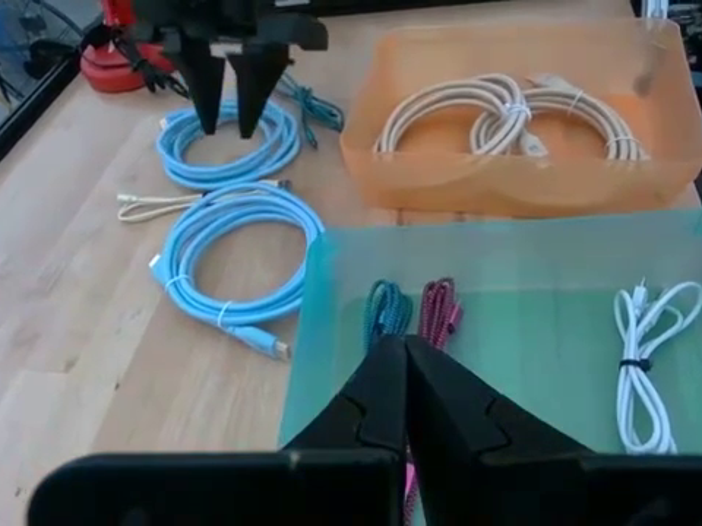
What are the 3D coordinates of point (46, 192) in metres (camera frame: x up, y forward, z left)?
(0.078, 0.522, 0.336)

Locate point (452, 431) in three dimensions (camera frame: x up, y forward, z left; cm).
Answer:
(-2.4, 6.7, -1.5)

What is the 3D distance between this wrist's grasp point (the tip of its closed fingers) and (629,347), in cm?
24.1

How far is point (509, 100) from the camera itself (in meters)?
0.416

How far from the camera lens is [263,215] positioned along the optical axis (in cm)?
42.8

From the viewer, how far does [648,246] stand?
0.970 feet

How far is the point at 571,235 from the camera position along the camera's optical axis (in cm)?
30.2

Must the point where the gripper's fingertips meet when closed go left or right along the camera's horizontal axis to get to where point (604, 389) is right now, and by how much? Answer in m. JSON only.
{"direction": "right", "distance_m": 0.148}

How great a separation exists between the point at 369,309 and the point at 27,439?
26.5cm

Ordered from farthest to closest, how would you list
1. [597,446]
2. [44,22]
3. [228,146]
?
[44,22], [228,146], [597,446]

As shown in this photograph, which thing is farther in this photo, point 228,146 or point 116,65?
point 116,65

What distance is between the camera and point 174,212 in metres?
0.463

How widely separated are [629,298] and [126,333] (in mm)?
373

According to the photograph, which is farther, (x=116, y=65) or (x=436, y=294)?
(x=116, y=65)

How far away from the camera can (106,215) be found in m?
0.480

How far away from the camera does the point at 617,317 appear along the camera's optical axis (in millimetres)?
311

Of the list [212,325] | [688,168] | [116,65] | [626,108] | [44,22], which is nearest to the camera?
[688,168]

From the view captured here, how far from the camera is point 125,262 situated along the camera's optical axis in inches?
17.07

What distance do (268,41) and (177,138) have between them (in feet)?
0.660

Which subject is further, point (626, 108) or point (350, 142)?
point (626, 108)

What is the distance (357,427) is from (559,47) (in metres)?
0.490

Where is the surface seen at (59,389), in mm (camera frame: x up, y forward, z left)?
(-97, 362, 224)

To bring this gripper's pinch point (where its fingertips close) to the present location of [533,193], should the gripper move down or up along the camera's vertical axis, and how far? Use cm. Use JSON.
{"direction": "up", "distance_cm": 7.3}

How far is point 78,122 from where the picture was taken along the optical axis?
0.604 meters

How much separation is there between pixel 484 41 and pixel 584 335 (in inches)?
11.87

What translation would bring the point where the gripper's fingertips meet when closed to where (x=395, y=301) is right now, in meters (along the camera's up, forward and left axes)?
(-0.008, 0.235, -0.021)

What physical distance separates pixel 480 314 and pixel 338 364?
4.22 inches
